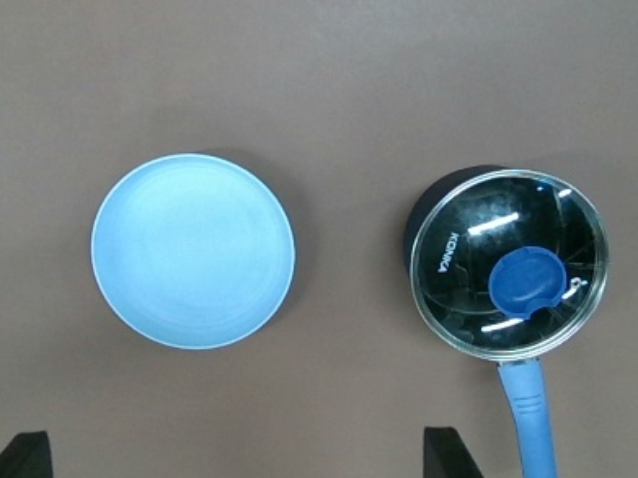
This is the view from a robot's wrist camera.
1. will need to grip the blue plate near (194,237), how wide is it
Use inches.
Roughly 7.8 inches
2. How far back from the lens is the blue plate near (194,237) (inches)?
Roughly 24.9 inches
